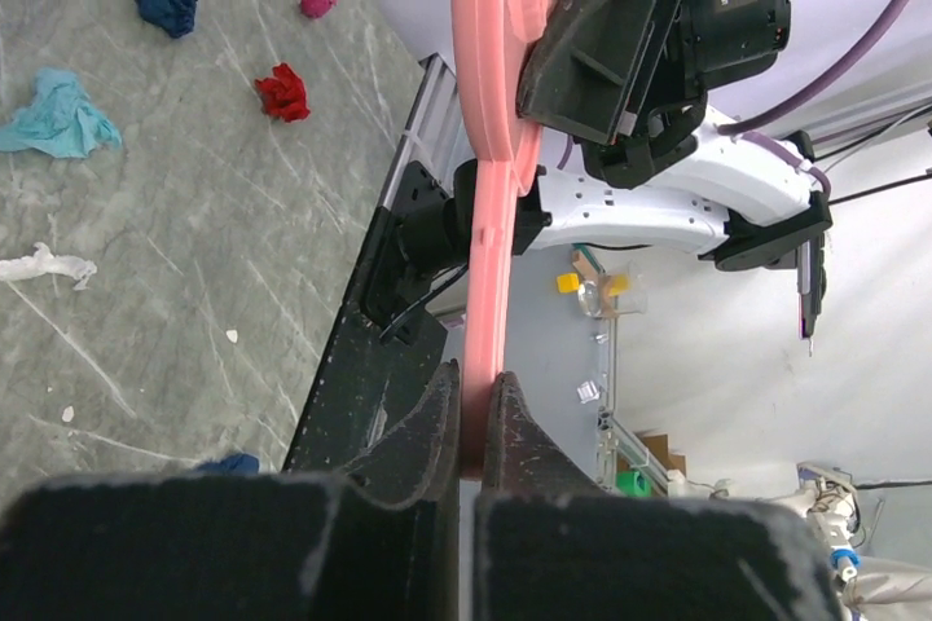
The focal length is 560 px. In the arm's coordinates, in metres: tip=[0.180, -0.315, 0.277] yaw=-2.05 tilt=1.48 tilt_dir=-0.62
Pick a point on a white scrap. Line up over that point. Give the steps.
White scrap: at (7, 272)
Where the gripper would land: (57, 488)
Error right in the picture ≈ -0.059 m
Error up in the picture ≈ 0.097 m
Picture right, in the arm's axes = (cos(yaw), sin(yaw)) = (cos(-2.05), sin(-2.05)) = (-0.461, -0.887)
Picture up, in the arm's axes = (-sin(yaw), cos(yaw)) = (0.887, -0.461)
Move = error right × picture right + error up × picture up = -0.059 × (-0.461, -0.887) + 0.097 × (0.887, -0.461) = (0.113, 0.008) m
Target = tip + move = (0.180, -0.315) + (0.113, 0.008) = (0.293, -0.307) m
Distance to move = √(0.113² + 0.008²) = 0.113 m
Lined up before moving (within 0.02 m)? 0.113 ≥ 0.02, so no
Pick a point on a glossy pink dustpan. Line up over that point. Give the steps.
Glossy pink dustpan: at (506, 154)
Where the gripper would land: (57, 488)
Error right in the picture ≈ -0.032 m (as if seen from straight overhead; perspective puts the point's pixel right of the landing spot)
Error up in the picture ≈ 0.040 m
Picture right, in the arm's axes = (cos(yaw), sin(yaw)) = (cos(-2.05), sin(-2.05)) = (-0.461, -0.887)
Picture up, in the arm's axes = (-sin(yaw), cos(yaw)) = (0.887, -0.461)
Move = error right × picture right + error up × picture up = -0.032 × (-0.461, -0.887) + 0.040 × (0.887, -0.461) = (0.050, 0.010) m
Target = tip + move = (0.180, -0.315) + (0.050, 0.010) = (0.230, -0.305) m
Distance to move = √(0.050² + 0.010²) = 0.051 m
Lined up before moving (within 0.02 m)? 0.051 ≥ 0.02, so no
